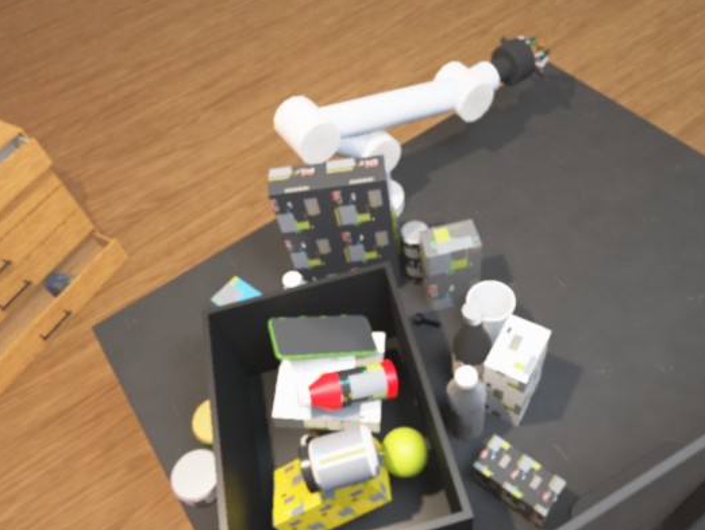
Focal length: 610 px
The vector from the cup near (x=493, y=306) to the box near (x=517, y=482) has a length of 32.2 cm.
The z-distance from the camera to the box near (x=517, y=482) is 86.4 cm.
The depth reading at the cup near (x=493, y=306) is 107.8 cm.
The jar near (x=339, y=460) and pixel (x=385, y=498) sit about 11.3 cm from each other.
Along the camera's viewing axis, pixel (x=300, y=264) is 111.1 cm out.
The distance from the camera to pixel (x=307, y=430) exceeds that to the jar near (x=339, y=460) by 24.0 cm.
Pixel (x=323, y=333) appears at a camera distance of 92.6 cm.
